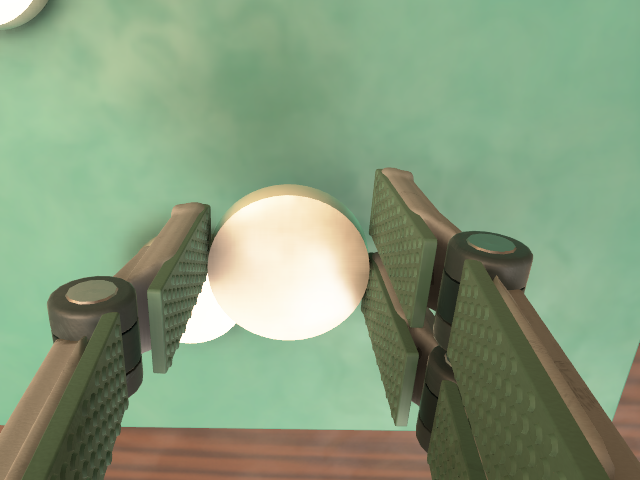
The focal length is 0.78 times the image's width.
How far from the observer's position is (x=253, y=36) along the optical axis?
22.5 centimetres

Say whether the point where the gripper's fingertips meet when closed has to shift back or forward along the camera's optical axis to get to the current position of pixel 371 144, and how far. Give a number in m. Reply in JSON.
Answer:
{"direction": "forward", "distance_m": 0.070}

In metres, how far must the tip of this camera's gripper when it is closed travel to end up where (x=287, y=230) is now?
0.01

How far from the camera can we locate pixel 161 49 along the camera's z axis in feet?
0.74

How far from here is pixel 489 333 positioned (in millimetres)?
93

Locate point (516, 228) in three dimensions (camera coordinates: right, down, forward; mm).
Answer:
(103, -6, 266)

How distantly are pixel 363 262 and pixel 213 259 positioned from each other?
5.5 centimetres

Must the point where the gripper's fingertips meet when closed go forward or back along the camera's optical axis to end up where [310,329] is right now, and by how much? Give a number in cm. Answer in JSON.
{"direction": "forward", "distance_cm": 2.1}

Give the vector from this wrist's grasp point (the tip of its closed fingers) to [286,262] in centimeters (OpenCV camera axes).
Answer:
(-0.2, -0.1, 0.9)

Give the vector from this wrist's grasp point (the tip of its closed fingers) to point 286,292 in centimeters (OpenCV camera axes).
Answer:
(-0.2, 1.1, 1.4)

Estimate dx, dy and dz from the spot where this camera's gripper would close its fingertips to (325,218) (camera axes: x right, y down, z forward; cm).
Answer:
(1.2, -1.6, 0.4)

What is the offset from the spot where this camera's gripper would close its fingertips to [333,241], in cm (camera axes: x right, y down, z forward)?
(1.5, -0.8, 0.6)

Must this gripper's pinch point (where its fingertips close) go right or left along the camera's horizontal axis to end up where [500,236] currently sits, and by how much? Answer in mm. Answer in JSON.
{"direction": "right", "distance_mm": 56}

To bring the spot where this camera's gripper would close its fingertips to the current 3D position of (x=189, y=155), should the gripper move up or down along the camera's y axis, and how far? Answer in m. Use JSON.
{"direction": "up", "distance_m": 0.049}

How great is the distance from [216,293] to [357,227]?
0.191 feet

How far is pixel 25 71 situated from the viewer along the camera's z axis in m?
0.23

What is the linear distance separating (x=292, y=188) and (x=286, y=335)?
0.06m

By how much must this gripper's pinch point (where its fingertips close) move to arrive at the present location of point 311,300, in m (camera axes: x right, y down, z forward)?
(0.007, 0.014, 0.015)

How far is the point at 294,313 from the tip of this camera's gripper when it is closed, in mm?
26

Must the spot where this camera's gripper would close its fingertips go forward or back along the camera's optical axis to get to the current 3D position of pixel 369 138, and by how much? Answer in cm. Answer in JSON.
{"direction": "forward", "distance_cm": 6.9}
